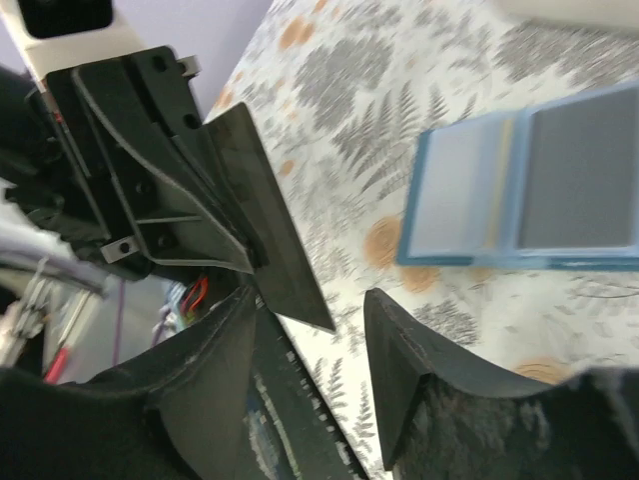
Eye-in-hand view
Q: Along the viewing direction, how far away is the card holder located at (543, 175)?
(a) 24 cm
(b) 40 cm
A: a
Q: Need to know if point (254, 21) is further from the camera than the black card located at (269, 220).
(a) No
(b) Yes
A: b
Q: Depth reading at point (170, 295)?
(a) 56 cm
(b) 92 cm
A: a
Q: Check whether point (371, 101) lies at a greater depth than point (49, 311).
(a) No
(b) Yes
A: a
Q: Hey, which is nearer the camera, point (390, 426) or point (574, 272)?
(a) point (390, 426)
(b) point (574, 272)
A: a
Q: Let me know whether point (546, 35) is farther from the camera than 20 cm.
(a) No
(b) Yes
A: b
